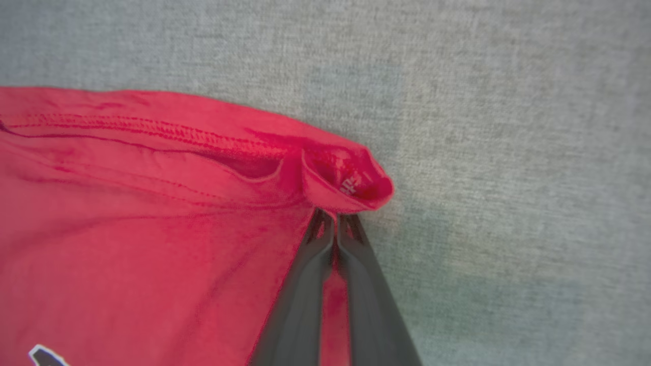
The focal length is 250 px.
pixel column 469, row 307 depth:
0.09 m
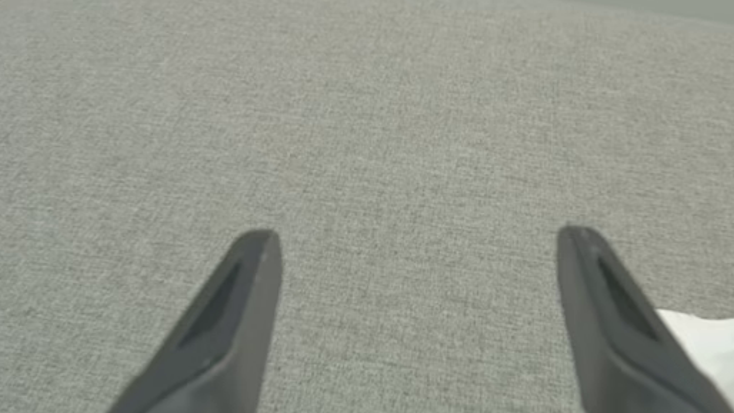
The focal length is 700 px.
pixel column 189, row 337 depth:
0.08 m
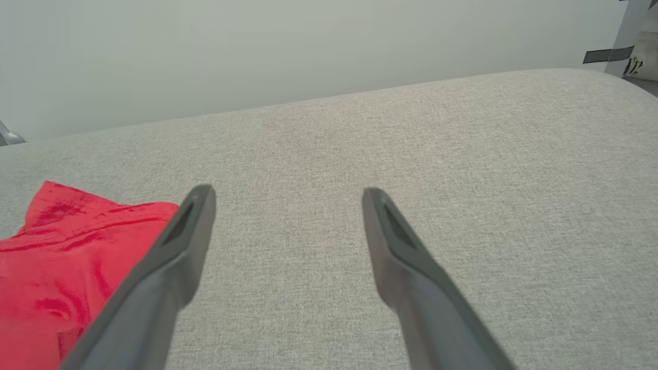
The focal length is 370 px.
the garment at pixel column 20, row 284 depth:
0.25 m
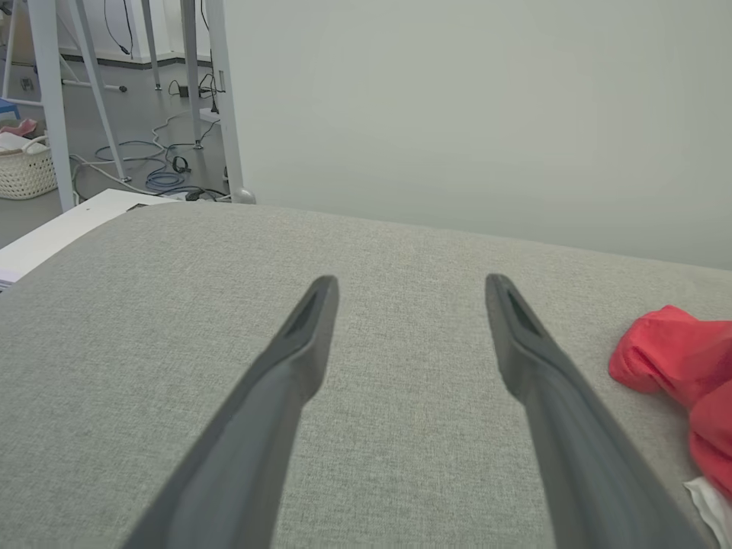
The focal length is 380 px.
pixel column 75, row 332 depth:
0.28 m
